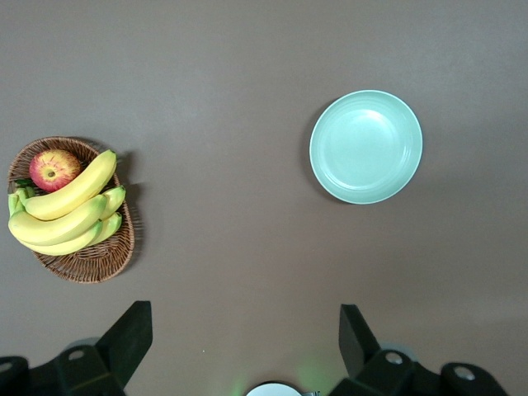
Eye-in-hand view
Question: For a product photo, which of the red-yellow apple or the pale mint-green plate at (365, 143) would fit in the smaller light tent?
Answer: the red-yellow apple

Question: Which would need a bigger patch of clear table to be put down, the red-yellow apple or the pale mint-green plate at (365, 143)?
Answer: the pale mint-green plate

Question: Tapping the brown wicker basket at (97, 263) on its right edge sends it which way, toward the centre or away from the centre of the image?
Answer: away from the centre

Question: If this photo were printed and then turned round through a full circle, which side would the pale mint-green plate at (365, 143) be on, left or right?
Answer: right

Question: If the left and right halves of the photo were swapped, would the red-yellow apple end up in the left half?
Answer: no

